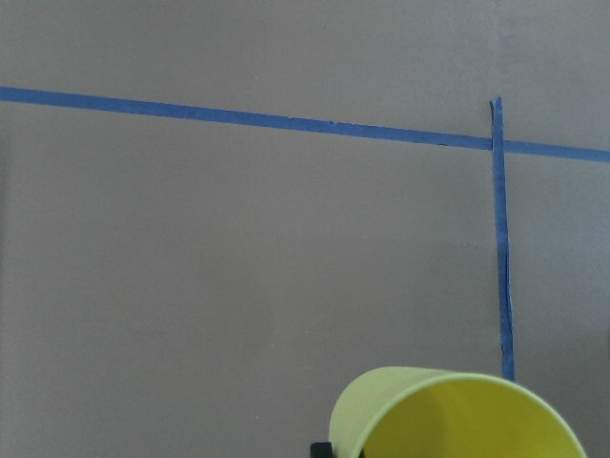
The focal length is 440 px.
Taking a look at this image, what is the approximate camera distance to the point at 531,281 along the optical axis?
1.100 feet

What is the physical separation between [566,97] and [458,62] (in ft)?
0.32

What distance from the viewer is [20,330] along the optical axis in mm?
274

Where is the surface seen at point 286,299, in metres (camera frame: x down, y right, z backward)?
(0.046, -0.013, -0.304)

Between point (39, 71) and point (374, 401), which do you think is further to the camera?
point (39, 71)

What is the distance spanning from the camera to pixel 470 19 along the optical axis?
0.37 m

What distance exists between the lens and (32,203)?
0.943ft

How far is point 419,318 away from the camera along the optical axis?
1.038 feet

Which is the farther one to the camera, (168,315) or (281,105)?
(281,105)

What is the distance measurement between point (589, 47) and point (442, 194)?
198 mm

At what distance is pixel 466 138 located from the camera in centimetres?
34.7

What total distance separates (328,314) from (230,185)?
113mm

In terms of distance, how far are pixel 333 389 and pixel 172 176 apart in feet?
0.60

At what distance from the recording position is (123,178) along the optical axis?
299 millimetres

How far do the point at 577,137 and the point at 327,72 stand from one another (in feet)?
0.70

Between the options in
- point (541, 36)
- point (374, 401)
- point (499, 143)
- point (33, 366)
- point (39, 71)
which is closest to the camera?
point (374, 401)

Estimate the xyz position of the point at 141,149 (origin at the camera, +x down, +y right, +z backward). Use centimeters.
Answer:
(-5.6, -11.3, -30.5)

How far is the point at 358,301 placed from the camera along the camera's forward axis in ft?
1.02

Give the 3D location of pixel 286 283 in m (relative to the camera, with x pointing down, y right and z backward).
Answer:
(0.036, -0.013, -0.305)

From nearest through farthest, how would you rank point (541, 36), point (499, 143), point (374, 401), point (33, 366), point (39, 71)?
point (374, 401) < point (33, 366) < point (39, 71) < point (499, 143) < point (541, 36)

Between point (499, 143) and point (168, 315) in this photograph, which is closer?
point (168, 315)

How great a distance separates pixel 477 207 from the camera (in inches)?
13.32

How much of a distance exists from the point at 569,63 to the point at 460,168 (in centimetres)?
14.4
